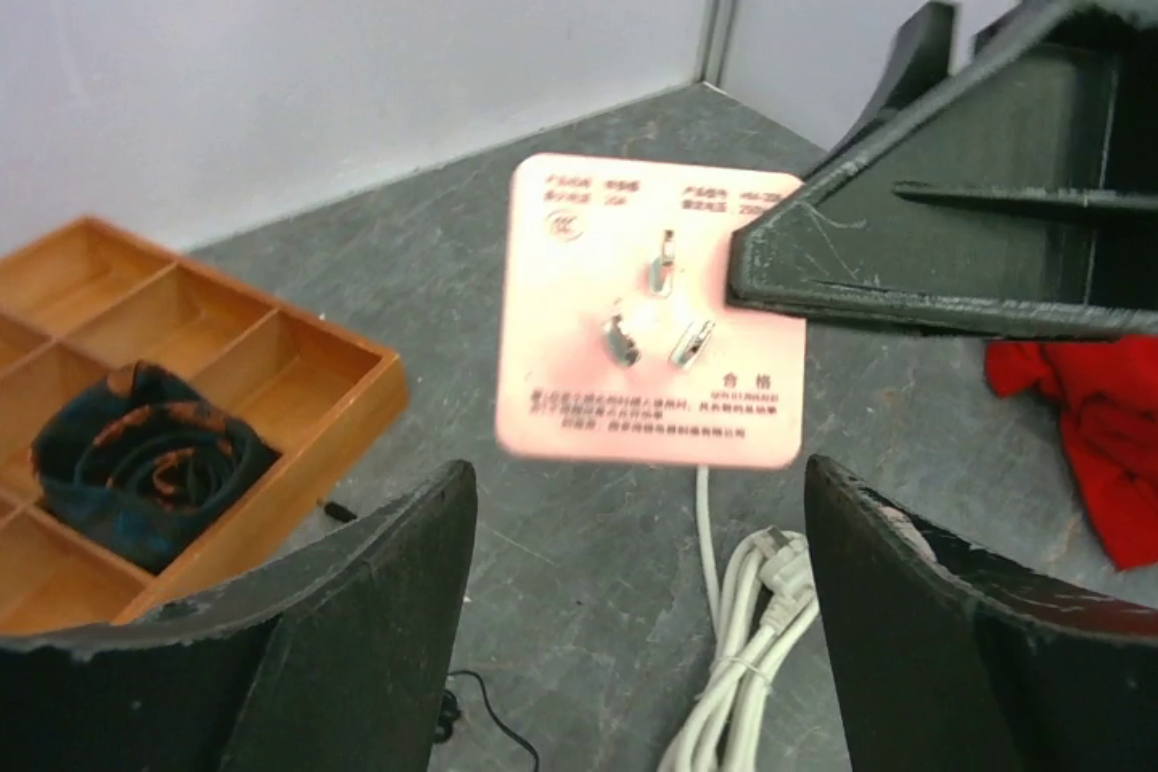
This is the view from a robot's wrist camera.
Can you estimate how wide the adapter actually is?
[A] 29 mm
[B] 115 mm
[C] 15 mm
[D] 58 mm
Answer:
D
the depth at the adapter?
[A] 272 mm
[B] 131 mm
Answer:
B
